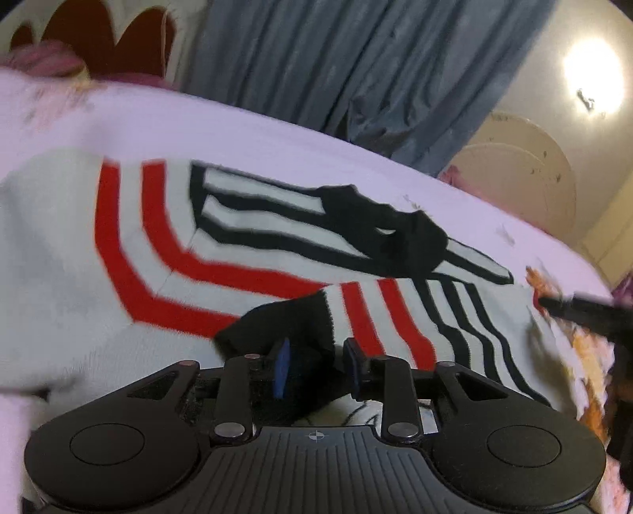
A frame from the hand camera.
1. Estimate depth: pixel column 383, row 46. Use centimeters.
101.0
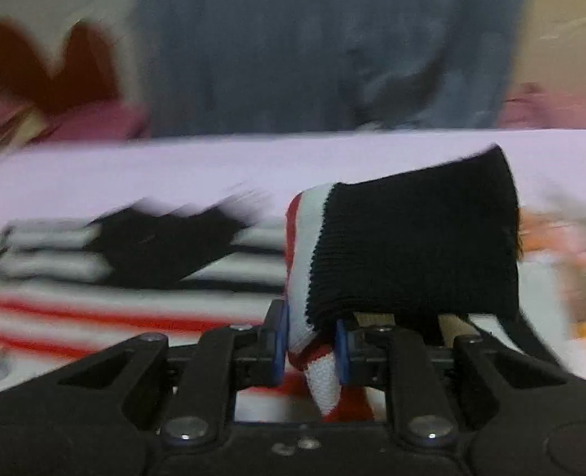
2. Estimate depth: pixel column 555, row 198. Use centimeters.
35.2
